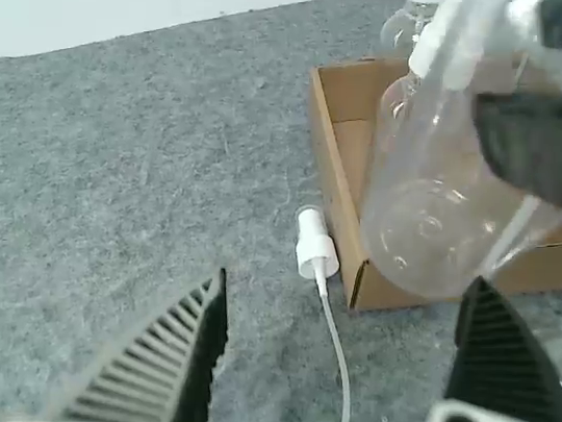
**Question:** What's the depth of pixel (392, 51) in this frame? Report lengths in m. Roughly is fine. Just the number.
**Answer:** 0.28

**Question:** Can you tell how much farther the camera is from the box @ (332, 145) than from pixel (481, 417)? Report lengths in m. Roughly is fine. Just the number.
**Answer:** 0.19

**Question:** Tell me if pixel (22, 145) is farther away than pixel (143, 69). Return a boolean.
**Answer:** false

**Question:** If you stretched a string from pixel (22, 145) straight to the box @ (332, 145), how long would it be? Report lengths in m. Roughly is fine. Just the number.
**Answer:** 0.24

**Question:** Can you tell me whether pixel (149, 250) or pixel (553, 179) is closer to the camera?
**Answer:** pixel (553, 179)

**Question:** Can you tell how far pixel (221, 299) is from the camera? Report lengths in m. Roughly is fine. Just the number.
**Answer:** 0.12

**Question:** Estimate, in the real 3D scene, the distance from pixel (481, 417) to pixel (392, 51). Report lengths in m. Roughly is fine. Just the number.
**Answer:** 0.24

